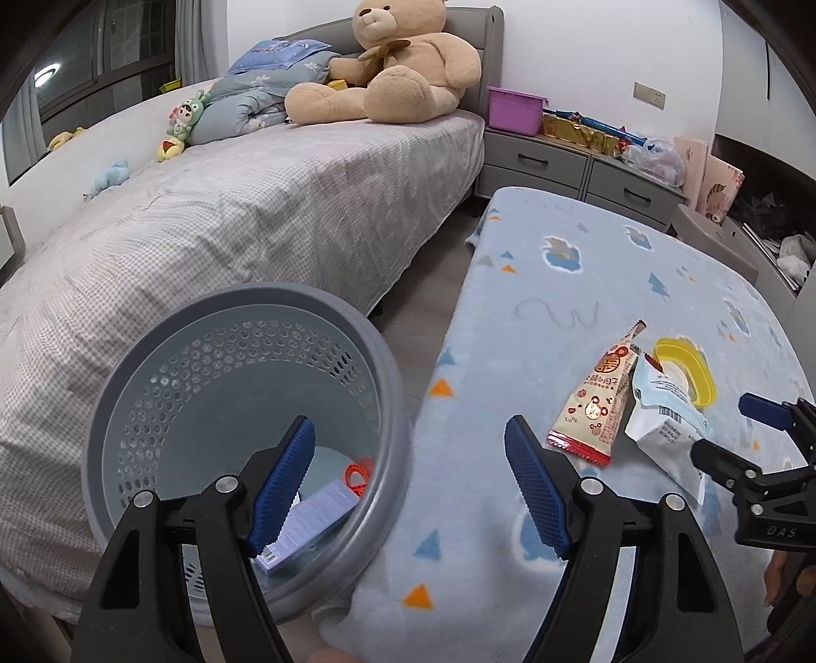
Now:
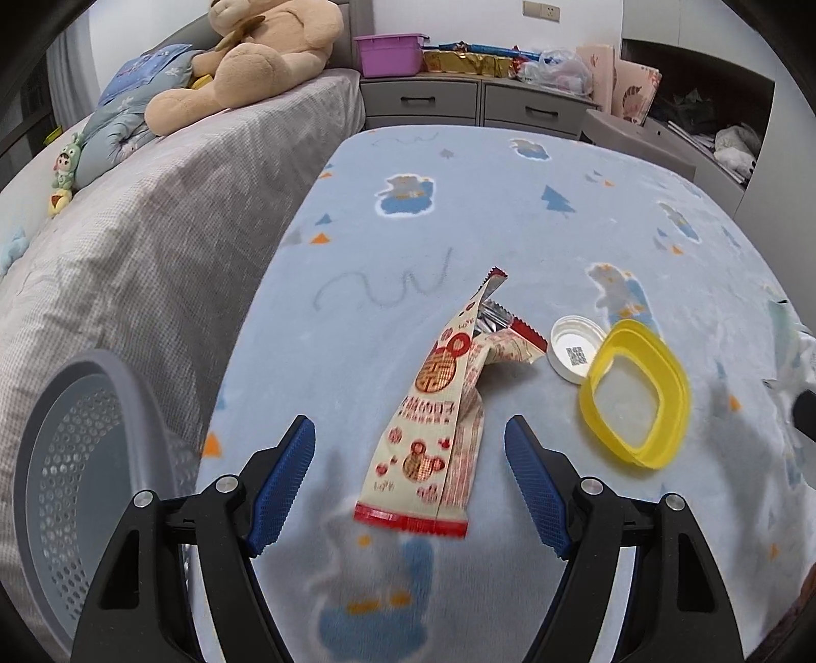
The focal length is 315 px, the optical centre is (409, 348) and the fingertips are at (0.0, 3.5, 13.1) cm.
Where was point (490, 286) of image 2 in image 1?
[638, 329]
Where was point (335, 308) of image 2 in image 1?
[531, 319]
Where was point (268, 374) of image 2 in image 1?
[490, 350]
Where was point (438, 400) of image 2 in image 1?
[608, 377]
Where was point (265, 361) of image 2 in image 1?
[486, 341]
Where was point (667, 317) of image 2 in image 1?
[719, 382]
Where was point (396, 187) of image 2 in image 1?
[553, 246]
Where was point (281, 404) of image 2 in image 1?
[502, 371]
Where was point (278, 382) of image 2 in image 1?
[499, 357]
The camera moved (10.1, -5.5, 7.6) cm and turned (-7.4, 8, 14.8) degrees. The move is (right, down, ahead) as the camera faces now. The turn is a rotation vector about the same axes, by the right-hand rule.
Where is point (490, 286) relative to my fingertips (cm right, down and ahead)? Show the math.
Same point in image 1: (638, 329)
Lens distortion: too large to triangulate
Depth by eye ≈ 13.9 cm
Right of the camera = (x − centre x) × depth ÷ focal length = (490 − 409) × 13.9 ÷ 315 = 3.6 cm
Down from the camera = (y − centre y) × depth ÷ focal length = (286 − 348) × 13.9 ÷ 315 = -2.7 cm
From the fingertips = (right, down, depth) − fingertips = (3.6, -2.7, 13.9) − (0.0, 3.5, 13.1) = (3.6, -6.2, 0.8) cm
Between the fingers? no
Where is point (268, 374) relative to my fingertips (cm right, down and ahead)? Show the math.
Same point in image 1: (490, 350)
Lens distortion: too large to triangulate
Depth by eye ≈ 16.2 cm
Right of the camera ≈ -7.9 cm
Down from the camera ≈ 1.5 cm
From the fingertips = (right, down, depth) − fingertips = (-7.9, 1.5, 16.2) − (0.0, 3.5, 13.1) = (-7.9, -2.0, 3.1) cm
Between the fingers? no
